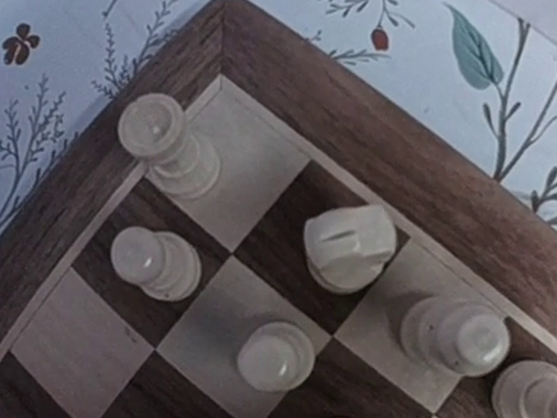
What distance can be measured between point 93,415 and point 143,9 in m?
0.130

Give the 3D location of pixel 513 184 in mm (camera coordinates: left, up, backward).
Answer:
(-70, 7, -144)

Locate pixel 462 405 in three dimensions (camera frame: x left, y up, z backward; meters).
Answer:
(-0.042, -0.046, -0.110)

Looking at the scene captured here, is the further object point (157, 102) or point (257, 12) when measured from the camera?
point (257, 12)

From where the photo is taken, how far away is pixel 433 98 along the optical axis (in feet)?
0.499

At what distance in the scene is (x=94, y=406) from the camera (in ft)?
0.386

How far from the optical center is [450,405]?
0.111 m

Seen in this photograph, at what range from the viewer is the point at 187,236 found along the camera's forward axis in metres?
0.125

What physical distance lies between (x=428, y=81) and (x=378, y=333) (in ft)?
0.269

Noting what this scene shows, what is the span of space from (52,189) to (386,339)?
0.094 metres

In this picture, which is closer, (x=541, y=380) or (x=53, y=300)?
(x=541, y=380)

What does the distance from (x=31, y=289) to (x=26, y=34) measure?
0.101 meters

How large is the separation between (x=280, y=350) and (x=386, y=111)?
67mm

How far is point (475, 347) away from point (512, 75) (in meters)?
0.111

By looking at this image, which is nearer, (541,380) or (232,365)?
(541,380)

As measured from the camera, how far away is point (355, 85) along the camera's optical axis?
12.9 centimetres

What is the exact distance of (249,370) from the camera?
0.091 meters

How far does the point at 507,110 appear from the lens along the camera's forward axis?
0.149 metres

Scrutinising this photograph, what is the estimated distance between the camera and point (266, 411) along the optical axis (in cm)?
11.4

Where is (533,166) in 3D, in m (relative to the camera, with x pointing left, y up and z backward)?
(-0.078, 0.013, -0.145)

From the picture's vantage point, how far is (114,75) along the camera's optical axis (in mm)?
164

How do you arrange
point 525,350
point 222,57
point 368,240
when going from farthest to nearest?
point 222,57
point 525,350
point 368,240

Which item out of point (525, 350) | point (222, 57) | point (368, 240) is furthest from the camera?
point (222, 57)
